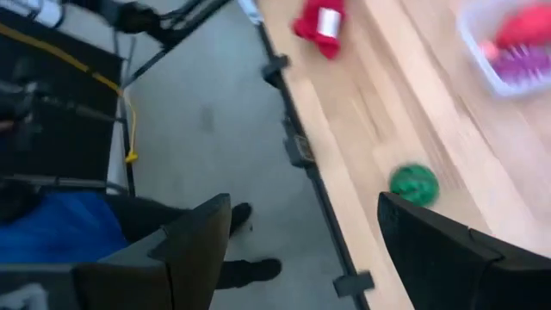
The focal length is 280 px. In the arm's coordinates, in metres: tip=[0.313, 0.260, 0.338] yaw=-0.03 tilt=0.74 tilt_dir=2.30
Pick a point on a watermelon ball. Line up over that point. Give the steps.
Watermelon ball: pixel (414, 182)
Spot straight below the gripper: (411, 200)
Error right in the image ≈ 0.010 m
Error up in the image ≈ 0.023 m
Image right, in the arm's axes = (cos(yaw), sin(yaw)) = (cos(-0.03), sin(-0.03)) = (1.000, -0.030)
Image up, in the arm's axes = (-sin(yaw), cos(yaw)) = (0.030, 1.000)
Move = error right × image right + error up × image up = 0.010 × (1.000, -0.030) + 0.023 × (0.030, 1.000) = (0.011, 0.023) m
Goal = tip + move = (0.313, 0.260) + (0.011, 0.023) = (0.324, 0.283) m
Length of the move = √(0.011² + 0.023²) = 0.025 m
Lined up before the move (within 0.02 m)? 0.025 ≥ 0.02, so no
